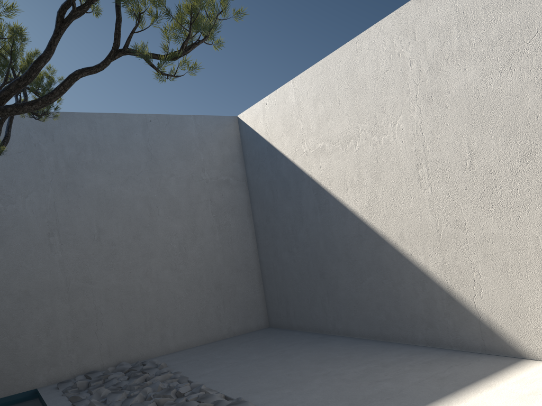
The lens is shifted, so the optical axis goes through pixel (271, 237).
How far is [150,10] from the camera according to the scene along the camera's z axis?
144 centimetres

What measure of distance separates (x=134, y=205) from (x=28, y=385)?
2.08m

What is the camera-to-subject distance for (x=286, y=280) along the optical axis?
5.54m

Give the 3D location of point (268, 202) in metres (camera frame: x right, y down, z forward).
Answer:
(-0.04, -0.42, 5.68)

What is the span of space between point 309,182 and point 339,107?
87 cm

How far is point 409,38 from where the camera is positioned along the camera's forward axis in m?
3.69

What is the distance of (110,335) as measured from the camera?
4962 mm

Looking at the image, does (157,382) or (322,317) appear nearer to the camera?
(157,382)

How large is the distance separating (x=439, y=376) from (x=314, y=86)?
299 cm

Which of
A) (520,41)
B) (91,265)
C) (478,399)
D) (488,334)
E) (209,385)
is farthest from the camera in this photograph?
(91,265)

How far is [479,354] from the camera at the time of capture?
3.47 meters

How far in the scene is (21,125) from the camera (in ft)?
15.4

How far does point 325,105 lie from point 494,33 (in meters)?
1.77

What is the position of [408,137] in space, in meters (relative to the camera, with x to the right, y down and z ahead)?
(1.12, -0.81, 3.81)

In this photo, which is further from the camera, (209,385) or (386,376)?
(209,385)

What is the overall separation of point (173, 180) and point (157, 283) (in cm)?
122

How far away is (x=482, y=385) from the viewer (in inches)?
111

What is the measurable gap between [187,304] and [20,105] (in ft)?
13.7

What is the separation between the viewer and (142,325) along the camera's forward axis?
16.9 ft

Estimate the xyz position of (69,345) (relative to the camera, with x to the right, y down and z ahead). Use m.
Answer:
(-2.04, 1.10, 4.74)

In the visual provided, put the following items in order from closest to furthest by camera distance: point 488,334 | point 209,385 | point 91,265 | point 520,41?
point 520,41, point 488,334, point 209,385, point 91,265

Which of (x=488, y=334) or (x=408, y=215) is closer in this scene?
(x=488, y=334)

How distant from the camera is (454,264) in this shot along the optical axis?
11.8 ft
